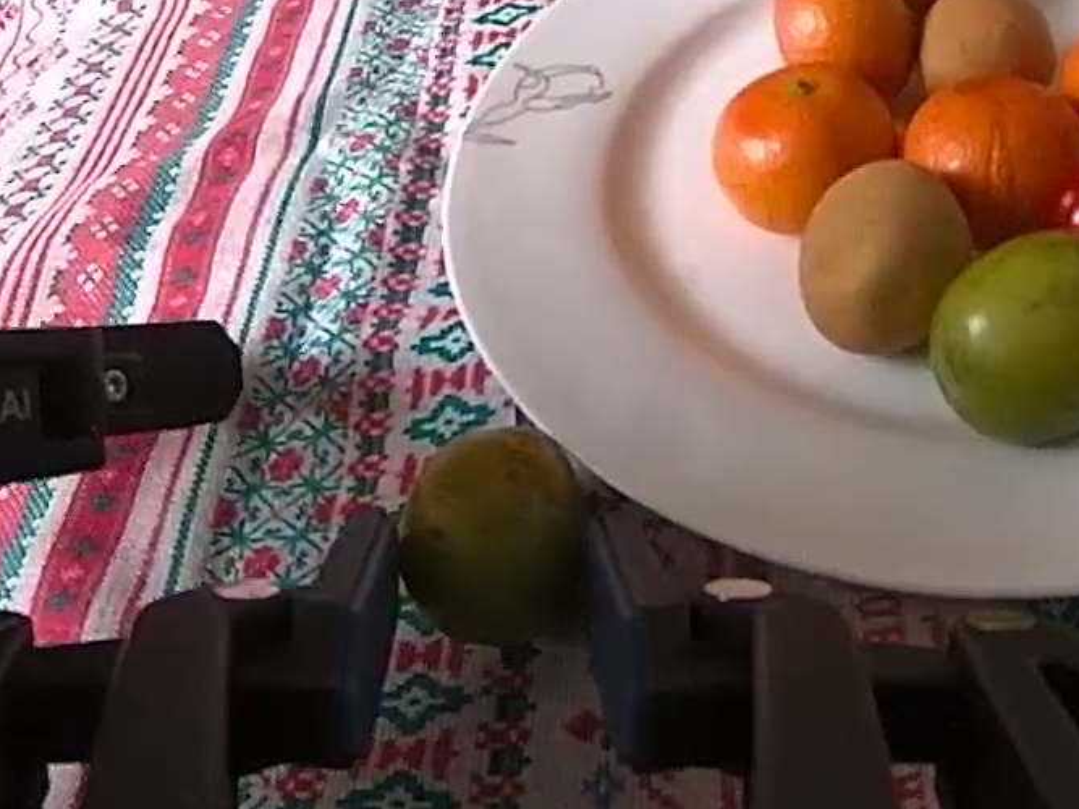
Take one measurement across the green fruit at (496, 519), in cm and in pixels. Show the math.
True size ≈ 2.6 cm
Edge pixels: (496, 429), (496, 646)
Size in pixels = 646 - 429 = 217 px
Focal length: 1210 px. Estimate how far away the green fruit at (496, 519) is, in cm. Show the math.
Depth = focal length × true size / size in pixels = 1210 × 2.6 / 217 = 14.5 cm
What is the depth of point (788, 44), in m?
0.225
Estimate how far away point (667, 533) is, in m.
0.177
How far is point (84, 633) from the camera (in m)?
0.195
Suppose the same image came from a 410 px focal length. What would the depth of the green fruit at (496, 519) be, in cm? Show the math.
Depth = focal length × true size / size in pixels = 410 × 2.6 / 217 = 4.9 cm
